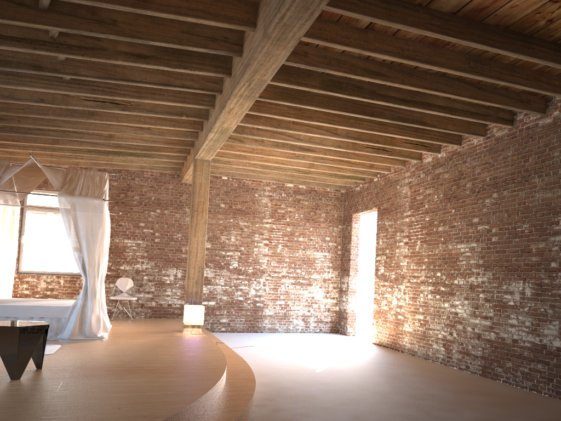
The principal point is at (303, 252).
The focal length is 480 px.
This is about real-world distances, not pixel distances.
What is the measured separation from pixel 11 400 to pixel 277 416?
2.27 meters

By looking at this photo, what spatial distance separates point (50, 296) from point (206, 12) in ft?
26.1

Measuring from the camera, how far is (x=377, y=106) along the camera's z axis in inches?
274

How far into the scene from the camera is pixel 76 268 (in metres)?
10.5

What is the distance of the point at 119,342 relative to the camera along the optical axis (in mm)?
6996

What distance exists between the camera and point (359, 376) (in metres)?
6.89

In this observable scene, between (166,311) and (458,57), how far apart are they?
822cm

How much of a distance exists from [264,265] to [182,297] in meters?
2.10

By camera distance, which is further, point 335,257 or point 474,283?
point 335,257

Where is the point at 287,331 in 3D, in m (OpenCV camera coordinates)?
(-0.40, 1.97, 11.95)

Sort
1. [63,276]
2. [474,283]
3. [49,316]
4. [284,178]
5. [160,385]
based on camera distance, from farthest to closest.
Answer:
[284,178]
[63,276]
[474,283]
[49,316]
[160,385]

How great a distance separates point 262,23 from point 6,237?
6.59 meters

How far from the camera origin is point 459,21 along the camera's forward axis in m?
4.61

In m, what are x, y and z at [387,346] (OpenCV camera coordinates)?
(1.73, 1.94, 10.00)

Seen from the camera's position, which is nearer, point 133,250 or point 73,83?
point 73,83

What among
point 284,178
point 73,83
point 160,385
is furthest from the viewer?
point 284,178

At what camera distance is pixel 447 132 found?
26.4 feet

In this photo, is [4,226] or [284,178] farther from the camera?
[284,178]

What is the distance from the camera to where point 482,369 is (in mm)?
7319

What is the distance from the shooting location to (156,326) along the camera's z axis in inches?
368

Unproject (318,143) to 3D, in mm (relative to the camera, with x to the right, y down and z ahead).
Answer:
(239, -1912, 8527)

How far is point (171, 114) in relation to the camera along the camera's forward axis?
23.3 feet

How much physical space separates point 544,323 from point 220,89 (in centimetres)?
518
